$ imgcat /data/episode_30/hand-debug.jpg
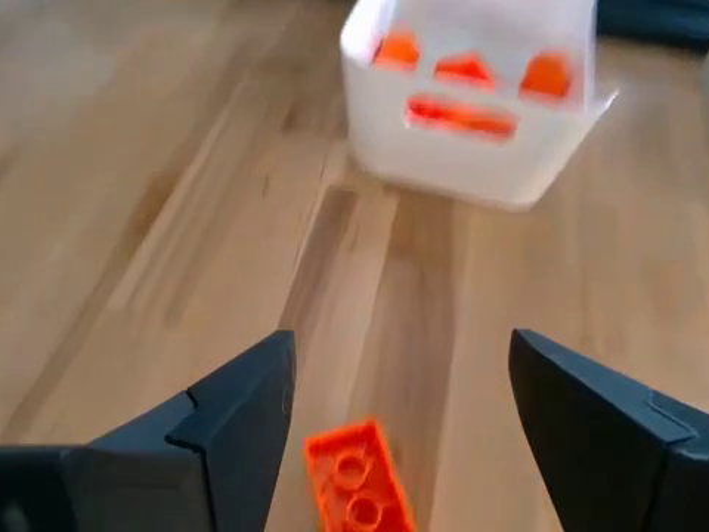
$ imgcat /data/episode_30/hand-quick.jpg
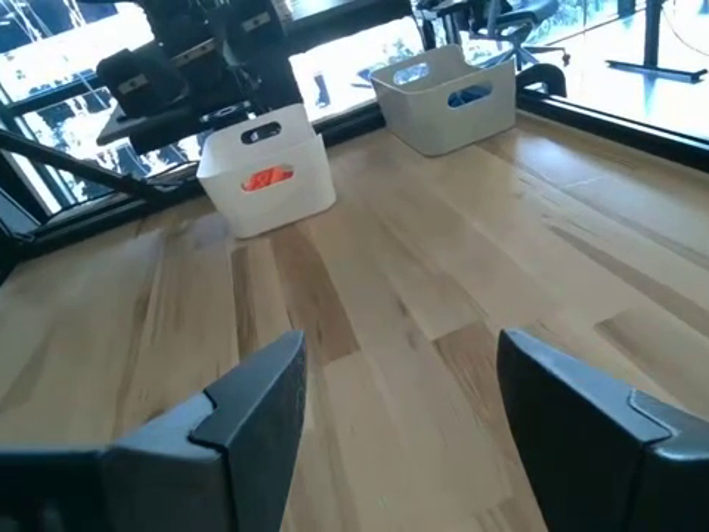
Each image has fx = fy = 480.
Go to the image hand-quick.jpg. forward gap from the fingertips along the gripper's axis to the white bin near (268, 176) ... 0.40 m
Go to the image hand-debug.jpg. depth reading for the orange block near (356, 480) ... 0.18 m
